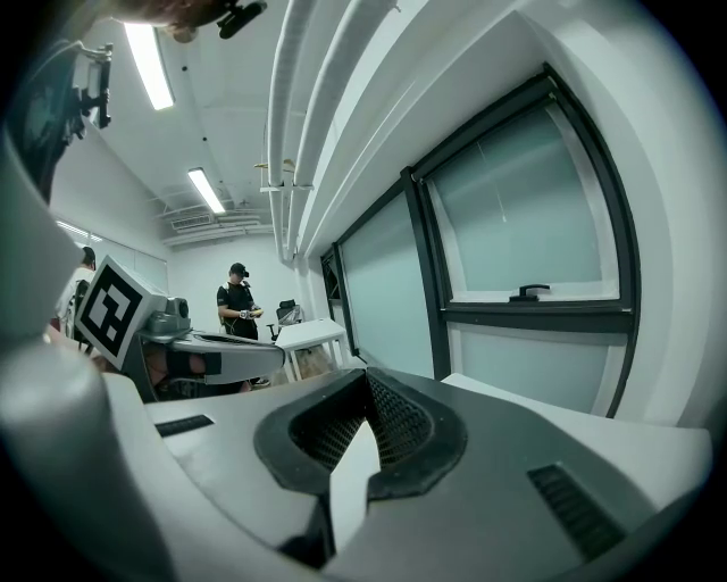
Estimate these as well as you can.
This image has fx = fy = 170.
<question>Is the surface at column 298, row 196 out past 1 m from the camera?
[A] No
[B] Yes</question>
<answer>[B] Yes</answer>
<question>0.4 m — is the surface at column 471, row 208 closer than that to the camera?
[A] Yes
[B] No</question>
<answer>[B] No</answer>
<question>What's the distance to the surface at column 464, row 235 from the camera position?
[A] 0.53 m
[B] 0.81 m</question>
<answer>[B] 0.81 m</answer>
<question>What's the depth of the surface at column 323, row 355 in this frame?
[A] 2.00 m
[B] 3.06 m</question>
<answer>[B] 3.06 m</answer>
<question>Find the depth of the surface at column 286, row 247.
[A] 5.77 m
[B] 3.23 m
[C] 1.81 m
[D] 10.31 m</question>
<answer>[B] 3.23 m</answer>
